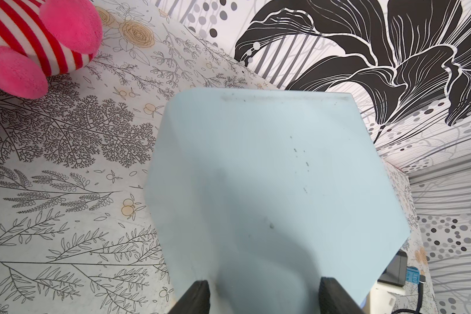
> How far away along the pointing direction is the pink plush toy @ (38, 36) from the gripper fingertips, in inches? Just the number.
4.8
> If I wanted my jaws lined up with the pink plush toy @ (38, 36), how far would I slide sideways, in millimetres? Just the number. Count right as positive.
-175
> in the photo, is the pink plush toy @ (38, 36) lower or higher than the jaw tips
higher
